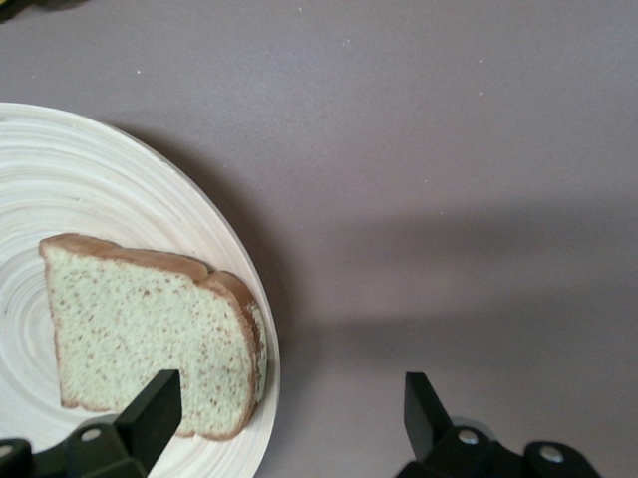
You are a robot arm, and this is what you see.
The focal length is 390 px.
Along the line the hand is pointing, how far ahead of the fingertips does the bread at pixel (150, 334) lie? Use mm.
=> 41 mm
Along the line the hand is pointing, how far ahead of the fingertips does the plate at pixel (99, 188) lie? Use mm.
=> 57 mm
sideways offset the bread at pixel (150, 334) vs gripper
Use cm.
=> Left 8.0 cm
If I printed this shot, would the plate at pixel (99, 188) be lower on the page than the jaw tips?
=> No
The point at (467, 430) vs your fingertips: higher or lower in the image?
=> Lower
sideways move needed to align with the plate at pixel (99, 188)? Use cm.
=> Left 11.0 cm
